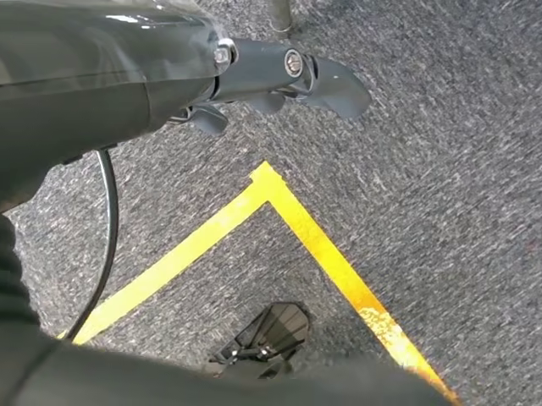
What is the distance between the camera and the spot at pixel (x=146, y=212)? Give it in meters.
It's roughly 0.767m from the lens.

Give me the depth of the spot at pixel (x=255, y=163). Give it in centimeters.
Its depth is about 76.9cm.

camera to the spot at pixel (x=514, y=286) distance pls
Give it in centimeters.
74.7cm.

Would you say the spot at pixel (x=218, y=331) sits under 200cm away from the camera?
yes

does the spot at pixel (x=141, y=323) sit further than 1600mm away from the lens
no

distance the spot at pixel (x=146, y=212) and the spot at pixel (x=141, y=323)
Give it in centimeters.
It's about 23.6cm.

